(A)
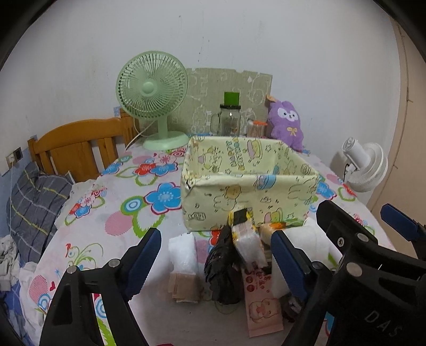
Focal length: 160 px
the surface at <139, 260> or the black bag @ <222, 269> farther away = The black bag @ <222, 269>
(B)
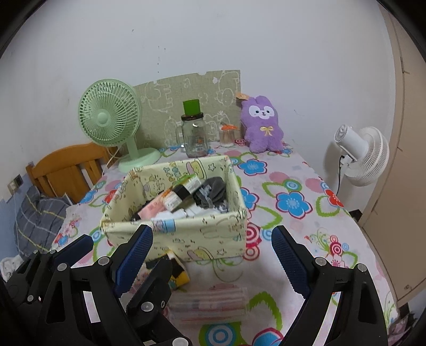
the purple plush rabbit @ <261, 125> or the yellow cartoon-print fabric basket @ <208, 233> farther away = The purple plush rabbit
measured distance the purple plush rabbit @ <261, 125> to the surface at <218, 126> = 7.4 inches
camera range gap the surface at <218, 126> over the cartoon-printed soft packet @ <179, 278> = 16.9 inches
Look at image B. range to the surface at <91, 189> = 17.5 inches
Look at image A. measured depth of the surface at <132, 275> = 2.6 inches
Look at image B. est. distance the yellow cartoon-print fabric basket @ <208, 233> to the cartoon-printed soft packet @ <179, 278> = 3.1 inches
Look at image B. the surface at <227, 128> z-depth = 20.2 inches
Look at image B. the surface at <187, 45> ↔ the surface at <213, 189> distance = 21.2 inches
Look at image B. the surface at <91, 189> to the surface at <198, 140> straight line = 15.7 inches
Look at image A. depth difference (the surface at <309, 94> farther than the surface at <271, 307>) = 16.9 inches
